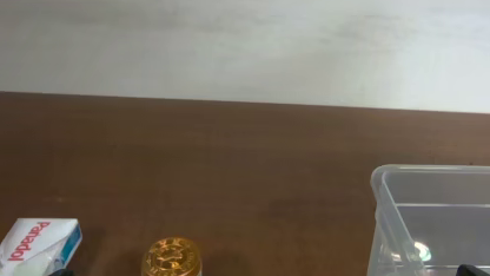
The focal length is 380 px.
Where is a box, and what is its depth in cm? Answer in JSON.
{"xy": [34, 253], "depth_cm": 28.2}
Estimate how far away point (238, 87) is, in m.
0.62
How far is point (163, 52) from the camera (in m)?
0.60
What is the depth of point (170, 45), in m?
0.59
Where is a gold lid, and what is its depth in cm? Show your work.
Pixel: (170, 270)
Opposite edges: (143, 263), (200, 263)
Size in the image = 200 - 143 = 57 px
Real size: about 3.9 cm
Distance = focal length * real size / size in the image = 380 * 3.9 / 57 = 26.0 cm
